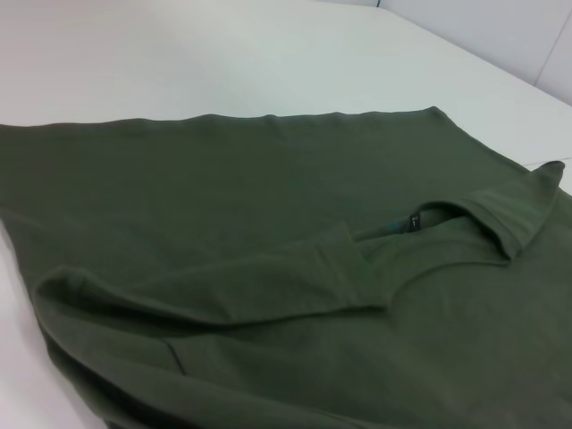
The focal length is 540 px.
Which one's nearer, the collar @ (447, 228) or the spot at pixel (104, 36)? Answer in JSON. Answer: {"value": "collar @ (447, 228)"}
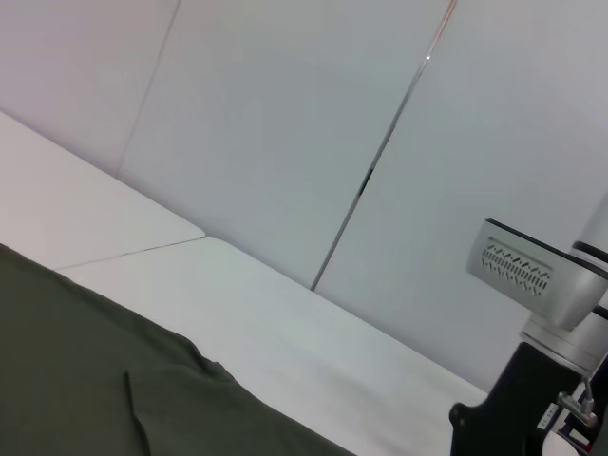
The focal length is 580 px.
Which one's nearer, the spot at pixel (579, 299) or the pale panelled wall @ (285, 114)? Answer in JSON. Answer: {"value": "spot at pixel (579, 299)"}
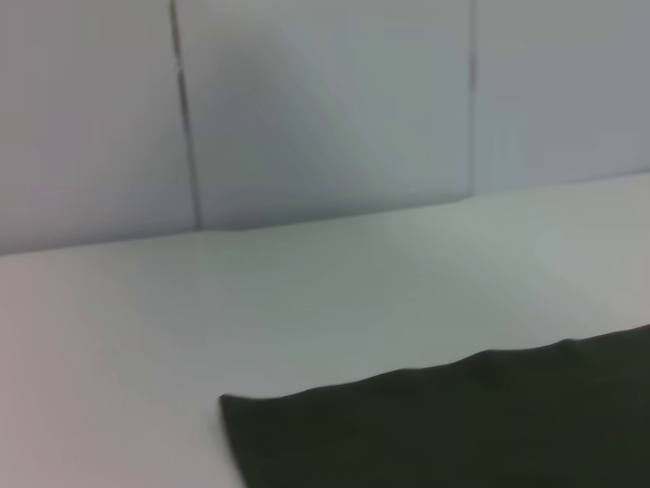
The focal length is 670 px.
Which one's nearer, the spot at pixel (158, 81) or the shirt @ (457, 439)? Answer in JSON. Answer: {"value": "shirt @ (457, 439)"}
